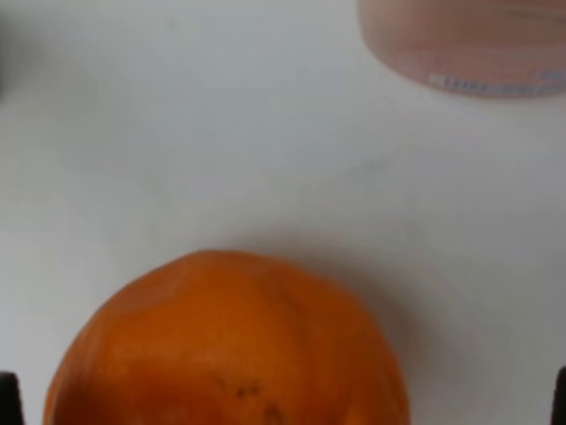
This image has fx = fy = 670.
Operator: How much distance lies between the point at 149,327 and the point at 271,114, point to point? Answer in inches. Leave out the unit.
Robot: 2.7
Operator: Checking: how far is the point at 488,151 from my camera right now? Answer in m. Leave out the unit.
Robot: 0.155
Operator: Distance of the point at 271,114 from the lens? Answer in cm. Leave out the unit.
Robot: 16.2
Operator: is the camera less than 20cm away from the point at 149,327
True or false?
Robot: true
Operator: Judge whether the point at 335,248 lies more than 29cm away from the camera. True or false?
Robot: false
